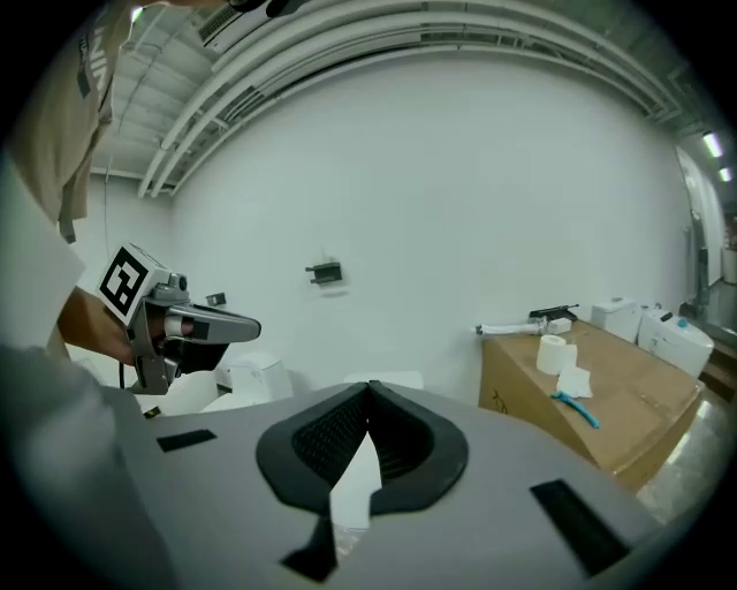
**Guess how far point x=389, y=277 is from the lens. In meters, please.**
0.892

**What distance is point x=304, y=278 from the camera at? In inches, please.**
39.9

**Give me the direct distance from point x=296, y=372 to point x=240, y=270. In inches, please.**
35.0

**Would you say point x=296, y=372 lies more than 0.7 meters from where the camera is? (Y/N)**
Y

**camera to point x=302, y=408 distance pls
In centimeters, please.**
7.1

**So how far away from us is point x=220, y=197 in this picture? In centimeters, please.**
110.3

